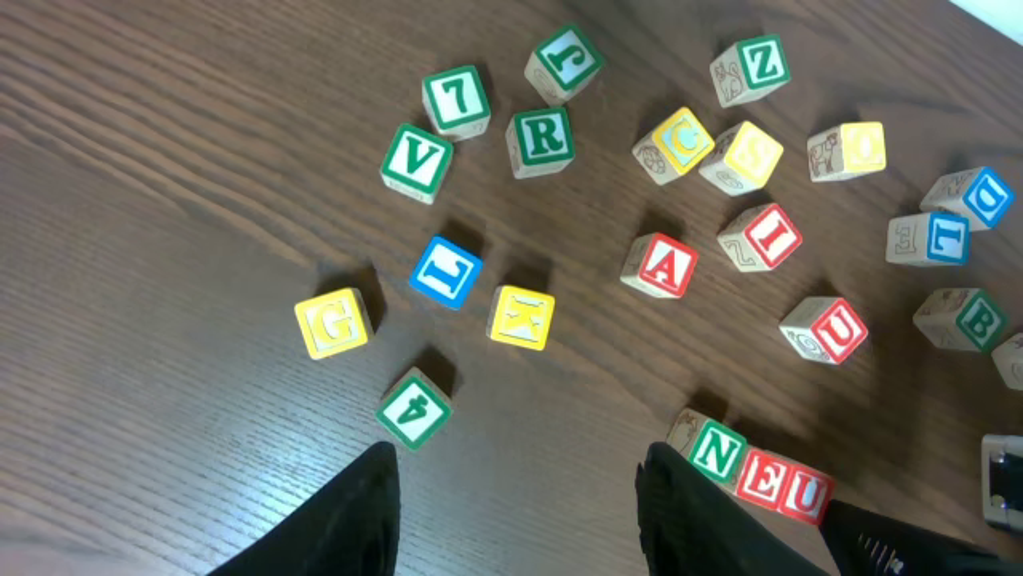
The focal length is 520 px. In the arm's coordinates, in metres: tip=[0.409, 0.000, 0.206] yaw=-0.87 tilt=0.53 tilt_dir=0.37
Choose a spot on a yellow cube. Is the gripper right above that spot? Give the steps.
Yellow cube: pixel (331, 314)
Where the gripper would land: (446, 360)
Gap right in the picture ≈ -0.060 m
Gap up in the picture ≈ 0.027 m
Picture right, in the arm's axes = (cos(yaw), sin(yaw)) = (cos(-0.87), sin(-0.87)) = (0.645, -0.764)
Picture up, in the arm's axes = (-sin(yaw), cos(yaw)) = (0.764, 0.645)
Move = gap right · picture right + gap up · picture up = -0.060 · (0.645, -0.764) + 0.027 · (0.764, 0.645) = (-0.018, 0.063) m
Goal = tip + move = (0.409, 0.000) + (-0.018, 0.063) = (0.391, 0.063) m
Distance to move = √((-0.018)² + 0.063²) = 0.066 m
Lined up (within 0.02 m)? 0.066 ≥ 0.02, so no
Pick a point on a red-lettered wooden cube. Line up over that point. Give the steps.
Red-lettered wooden cube: pixel (659, 266)
Where the gripper would land: (446, 360)
Gap right in the picture ≈ 0.117 m
Gap up in the picture ≈ 0.055 m
Picture right, in the arm's axes = (cos(yaw), sin(yaw)) = (cos(-0.87), sin(-0.87)) = (0.645, -0.764)
Picture up, in the arm's axes = (-sin(yaw), cos(yaw)) = (0.764, 0.645)
Move = gap right · picture right + gap up · picture up = 0.117 · (0.645, -0.764) + 0.055 · (0.764, 0.645) = (0.117, -0.054) m
Goal = tip + move = (0.409, 0.000) + (0.117, -0.054) = (0.526, -0.054) m
Distance to move = √(0.117² + (-0.054)²) = 0.129 m
Lined up already (within 0.02 m)? 0.129 ≥ 0.02, so no
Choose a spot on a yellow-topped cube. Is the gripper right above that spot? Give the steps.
Yellow-topped cube: pixel (673, 149)
Where the gripper would land: (446, 360)
Gap right in the picture ≈ 0.125 m
Gap up in the picture ≈ 0.121 m
Picture right, in the arm's axes = (cos(yaw), sin(yaw)) = (cos(-0.87), sin(-0.87)) = (0.645, -0.764)
Picture up, in the arm's axes = (-sin(yaw), cos(yaw)) = (0.764, 0.645)
Move = gap right · picture right + gap up · picture up = 0.125 · (0.645, -0.764) + 0.121 · (0.764, 0.645) = (0.173, -0.017) m
Goal = tip + move = (0.409, 0.000) + (0.173, -0.017) = (0.582, -0.017) m
Distance to move = √(0.173² + (-0.017)²) = 0.174 m
Lined up (within 0.02 m)? 0.174 ≥ 0.02, so no
